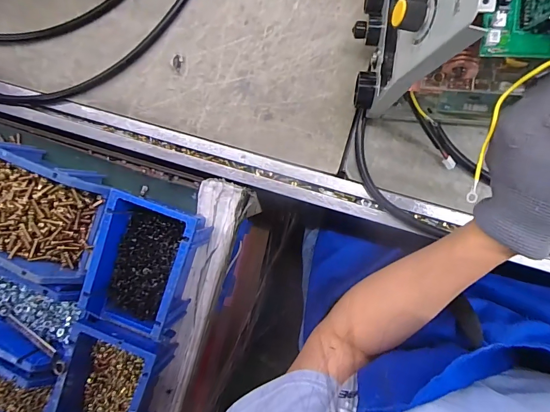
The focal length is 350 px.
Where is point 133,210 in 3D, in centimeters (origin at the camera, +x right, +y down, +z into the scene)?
(-16.2, 0.5, 40.0)

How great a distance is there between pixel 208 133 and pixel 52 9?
26.7 centimetres

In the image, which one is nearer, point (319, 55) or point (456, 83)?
point (456, 83)

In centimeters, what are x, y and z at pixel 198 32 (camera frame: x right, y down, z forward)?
(-9.8, -22.1, 44.7)

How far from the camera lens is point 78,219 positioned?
1.309 feet

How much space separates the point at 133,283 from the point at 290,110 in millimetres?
279

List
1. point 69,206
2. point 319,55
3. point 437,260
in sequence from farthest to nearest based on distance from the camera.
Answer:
point 319,55 > point 69,206 > point 437,260

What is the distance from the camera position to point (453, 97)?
0.381 m

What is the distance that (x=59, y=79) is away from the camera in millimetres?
462

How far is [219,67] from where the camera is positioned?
446 millimetres

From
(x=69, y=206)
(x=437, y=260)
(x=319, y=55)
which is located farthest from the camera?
(x=319, y=55)

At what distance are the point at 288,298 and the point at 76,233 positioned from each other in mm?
538

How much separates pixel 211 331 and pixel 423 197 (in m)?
0.513

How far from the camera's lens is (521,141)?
0.745 feet

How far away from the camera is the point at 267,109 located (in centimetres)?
44.2

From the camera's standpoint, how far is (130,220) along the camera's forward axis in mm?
405

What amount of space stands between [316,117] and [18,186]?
13.55 inches

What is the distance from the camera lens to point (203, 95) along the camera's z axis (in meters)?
0.446

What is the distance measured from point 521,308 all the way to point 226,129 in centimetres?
45.5

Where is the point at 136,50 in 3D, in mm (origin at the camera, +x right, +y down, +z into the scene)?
(-175, -196, 444)

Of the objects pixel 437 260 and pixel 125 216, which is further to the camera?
pixel 125 216

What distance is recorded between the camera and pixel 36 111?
0.495 meters
